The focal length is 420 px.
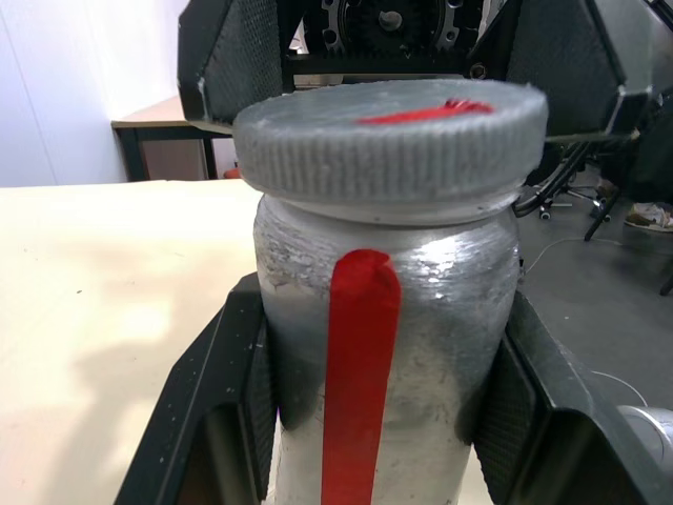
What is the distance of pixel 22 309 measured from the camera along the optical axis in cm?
37.1

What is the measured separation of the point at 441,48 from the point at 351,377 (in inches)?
3.95

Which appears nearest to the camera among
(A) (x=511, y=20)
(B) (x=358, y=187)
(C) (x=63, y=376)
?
(B) (x=358, y=187)

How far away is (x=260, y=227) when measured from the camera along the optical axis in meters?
0.07

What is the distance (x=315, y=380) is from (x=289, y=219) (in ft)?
0.09

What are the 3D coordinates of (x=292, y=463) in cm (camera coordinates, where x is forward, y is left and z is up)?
(8.2, 0.9, -4.2)

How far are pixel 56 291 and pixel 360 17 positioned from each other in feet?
1.34

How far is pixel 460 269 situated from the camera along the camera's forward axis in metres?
0.06

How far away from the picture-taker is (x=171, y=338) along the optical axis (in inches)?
13.12

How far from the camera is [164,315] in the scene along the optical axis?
1.194ft

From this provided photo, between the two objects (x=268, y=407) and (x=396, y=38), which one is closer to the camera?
(x=268, y=407)

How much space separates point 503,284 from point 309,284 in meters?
0.03

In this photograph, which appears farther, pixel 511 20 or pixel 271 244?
pixel 511 20

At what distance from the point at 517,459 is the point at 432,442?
0.01m

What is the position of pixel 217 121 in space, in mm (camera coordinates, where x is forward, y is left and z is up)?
(66, 19, 21)

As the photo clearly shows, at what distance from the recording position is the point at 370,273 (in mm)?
57

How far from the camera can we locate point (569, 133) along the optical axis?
0.07 m

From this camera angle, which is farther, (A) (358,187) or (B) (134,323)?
(B) (134,323)

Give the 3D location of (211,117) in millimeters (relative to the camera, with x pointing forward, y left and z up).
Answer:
(64, 19, 21)

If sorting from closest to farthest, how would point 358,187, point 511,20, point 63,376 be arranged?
1. point 358,187
2. point 511,20
3. point 63,376

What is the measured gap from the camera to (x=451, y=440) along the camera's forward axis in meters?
0.07

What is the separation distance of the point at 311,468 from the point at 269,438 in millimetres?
10

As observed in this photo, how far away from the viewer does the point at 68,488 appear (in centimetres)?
21.7
